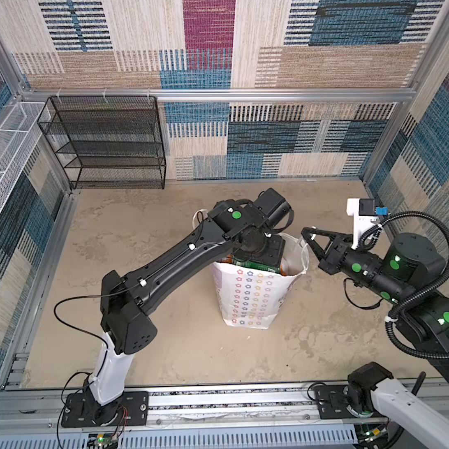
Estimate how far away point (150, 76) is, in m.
0.942
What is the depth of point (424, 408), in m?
0.570
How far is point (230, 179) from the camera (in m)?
1.285
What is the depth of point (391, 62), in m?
0.934
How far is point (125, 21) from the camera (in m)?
0.817
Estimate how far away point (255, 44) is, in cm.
87.8
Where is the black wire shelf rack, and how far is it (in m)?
(100, 142), 1.126 m
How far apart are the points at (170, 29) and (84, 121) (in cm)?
42.2
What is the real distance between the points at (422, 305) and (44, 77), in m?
1.078
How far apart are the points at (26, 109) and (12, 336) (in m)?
0.671
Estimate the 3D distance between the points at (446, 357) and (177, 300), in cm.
64.9
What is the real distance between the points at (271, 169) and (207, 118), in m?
0.354
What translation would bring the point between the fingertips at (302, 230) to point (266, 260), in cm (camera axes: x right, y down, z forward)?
-6.8, 6.7, 3.2
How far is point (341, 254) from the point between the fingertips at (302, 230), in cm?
11.1
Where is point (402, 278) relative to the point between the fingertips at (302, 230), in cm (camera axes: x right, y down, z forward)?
10.3, 6.5, -16.0
